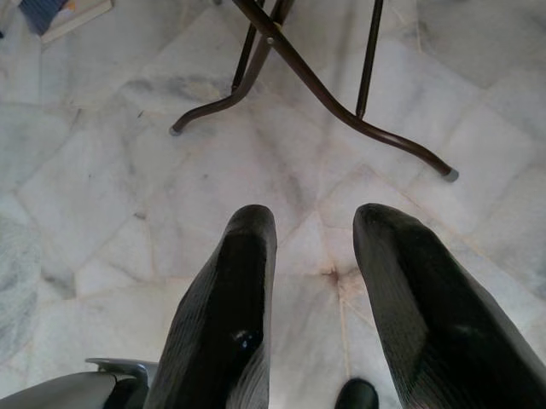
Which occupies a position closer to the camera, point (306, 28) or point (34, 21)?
point (306, 28)

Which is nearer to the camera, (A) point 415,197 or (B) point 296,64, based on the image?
(B) point 296,64

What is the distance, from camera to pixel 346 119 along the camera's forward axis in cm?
61.7

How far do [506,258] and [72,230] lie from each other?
977 mm

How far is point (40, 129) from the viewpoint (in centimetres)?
98.3

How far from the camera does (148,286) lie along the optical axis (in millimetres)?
781

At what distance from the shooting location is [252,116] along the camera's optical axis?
0.857 meters

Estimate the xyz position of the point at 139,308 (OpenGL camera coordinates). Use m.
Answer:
(-0.301, -0.238, -0.770)

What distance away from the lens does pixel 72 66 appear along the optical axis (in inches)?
40.37

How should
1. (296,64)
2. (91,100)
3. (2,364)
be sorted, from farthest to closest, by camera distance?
(91,100), (2,364), (296,64)

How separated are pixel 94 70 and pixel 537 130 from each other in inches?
45.03

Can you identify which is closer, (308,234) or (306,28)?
(308,234)

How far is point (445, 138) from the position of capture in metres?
0.739

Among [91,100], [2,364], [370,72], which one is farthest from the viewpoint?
[91,100]

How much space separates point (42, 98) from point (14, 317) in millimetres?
621

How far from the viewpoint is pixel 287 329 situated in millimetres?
680

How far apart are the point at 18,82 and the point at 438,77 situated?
1.210 meters

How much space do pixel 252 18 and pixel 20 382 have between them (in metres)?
0.914

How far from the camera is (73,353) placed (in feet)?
2.543

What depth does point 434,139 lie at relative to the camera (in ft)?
2.436

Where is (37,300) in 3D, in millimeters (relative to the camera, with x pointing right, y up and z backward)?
(-574, -237, -834)

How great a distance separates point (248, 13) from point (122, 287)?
648mm

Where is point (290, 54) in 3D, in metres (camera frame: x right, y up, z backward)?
(0.026, 0.222, -0.507)
